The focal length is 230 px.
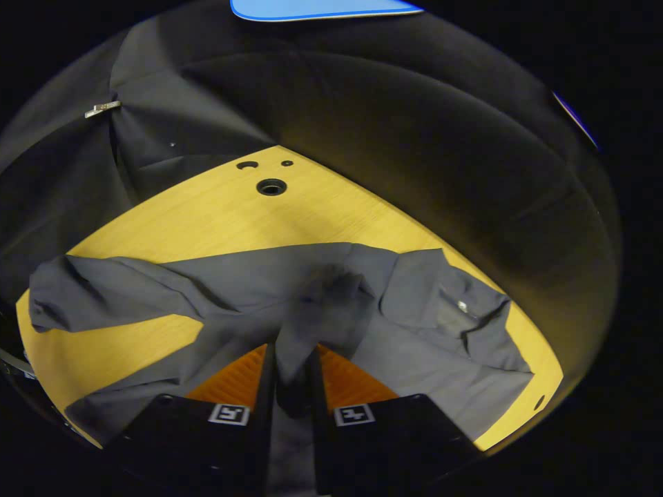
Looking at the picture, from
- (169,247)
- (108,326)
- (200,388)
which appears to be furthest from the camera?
(169,247)

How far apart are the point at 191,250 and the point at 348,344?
0.24m

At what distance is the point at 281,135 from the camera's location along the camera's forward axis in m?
0.44

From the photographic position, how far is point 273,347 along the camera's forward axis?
0.419 feet

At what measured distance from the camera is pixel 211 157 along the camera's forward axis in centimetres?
52.3

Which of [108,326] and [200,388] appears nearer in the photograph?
[200,388]

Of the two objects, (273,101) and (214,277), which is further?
(273,101)

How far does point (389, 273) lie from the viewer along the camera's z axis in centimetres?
28.2

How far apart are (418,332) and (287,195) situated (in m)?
0.31

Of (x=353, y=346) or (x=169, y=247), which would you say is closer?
(x=353, y=346)

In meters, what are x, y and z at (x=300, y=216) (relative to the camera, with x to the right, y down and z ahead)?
(-0.047, -0.057, 0.339)

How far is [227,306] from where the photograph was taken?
20.9 cm

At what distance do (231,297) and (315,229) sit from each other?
0.17 m

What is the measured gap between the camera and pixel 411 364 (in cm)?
20.5

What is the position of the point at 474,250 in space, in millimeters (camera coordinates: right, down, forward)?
(239, 2, 311)

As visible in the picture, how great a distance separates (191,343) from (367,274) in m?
0.22

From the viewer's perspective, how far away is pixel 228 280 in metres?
0.23

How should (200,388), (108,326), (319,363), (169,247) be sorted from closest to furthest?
(200,388) → (319,363) → (108,326) → (169,247)

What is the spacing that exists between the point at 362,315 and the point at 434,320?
0.11m

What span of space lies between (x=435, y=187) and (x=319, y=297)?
234 millimetres

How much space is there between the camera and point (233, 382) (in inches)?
3.20

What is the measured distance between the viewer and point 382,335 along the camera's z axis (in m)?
0.23

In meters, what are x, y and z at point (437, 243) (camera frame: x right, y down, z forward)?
(0.184, -0.011, 0.353)
